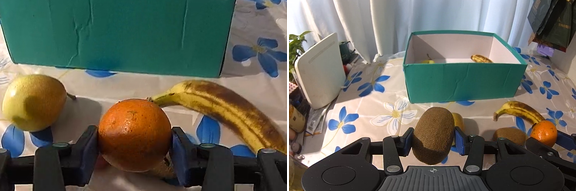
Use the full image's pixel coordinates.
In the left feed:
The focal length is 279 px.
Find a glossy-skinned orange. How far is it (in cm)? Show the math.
Pixel: (134, 133)
Opposite edges: (98, 135), (171, 135)
Size in pixels = 171 - 98 = 73 px
True size ≈ 3.4 cm
Depth = focal length * true size / size in pixels = 279 * 3.4 / 73 = 13.0 cm
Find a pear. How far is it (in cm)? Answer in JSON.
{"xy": [34, 100], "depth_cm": 25.0}
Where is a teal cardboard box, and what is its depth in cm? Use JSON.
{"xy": [114, 27], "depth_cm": 31.1}
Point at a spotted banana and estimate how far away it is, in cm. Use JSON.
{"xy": [226, 109], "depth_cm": 26.8}
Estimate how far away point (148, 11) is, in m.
0.294
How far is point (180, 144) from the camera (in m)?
0.109
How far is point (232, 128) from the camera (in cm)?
27.1
